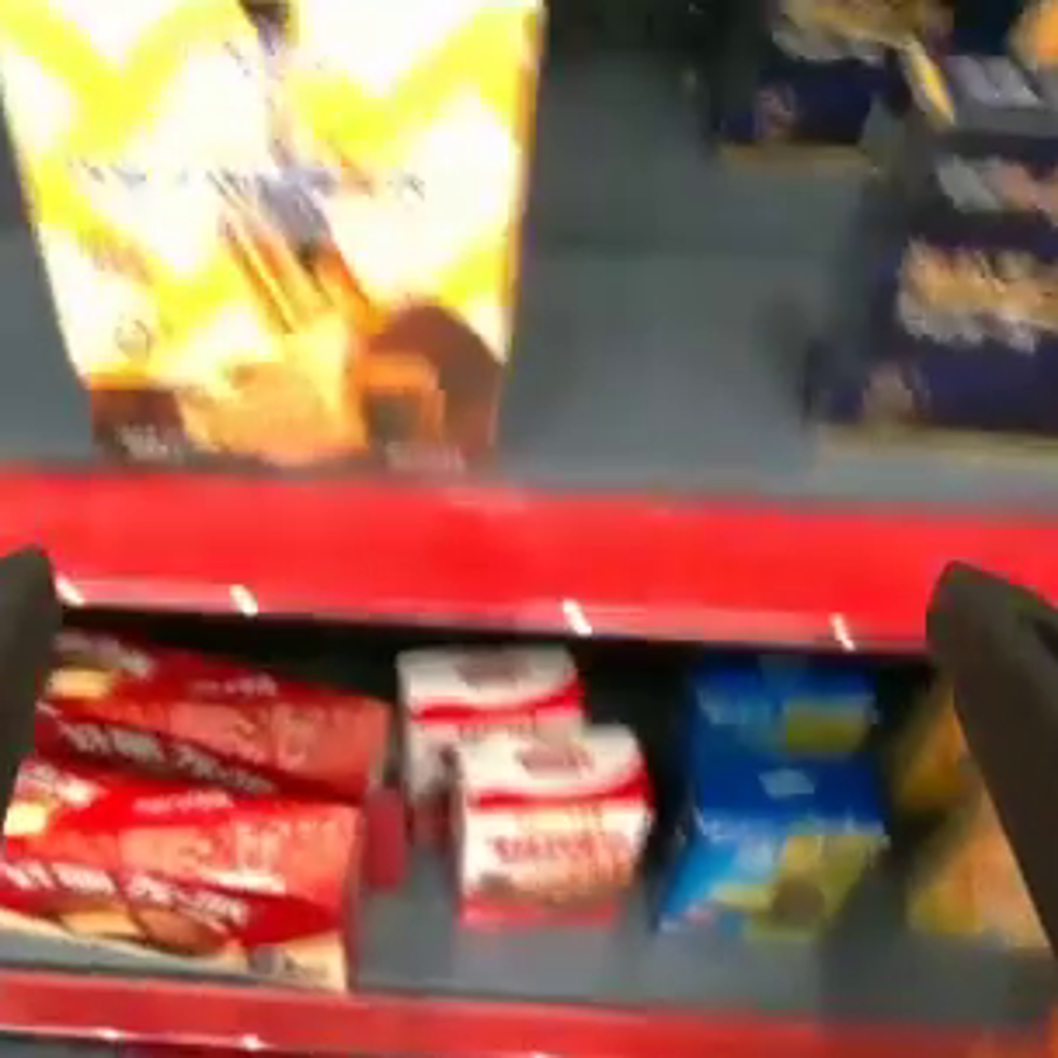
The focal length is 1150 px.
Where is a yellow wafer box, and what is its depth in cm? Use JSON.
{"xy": [259, 227], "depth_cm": 26.3}
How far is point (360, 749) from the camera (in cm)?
60.5
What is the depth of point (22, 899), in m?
0.610
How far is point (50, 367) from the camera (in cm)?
35.7
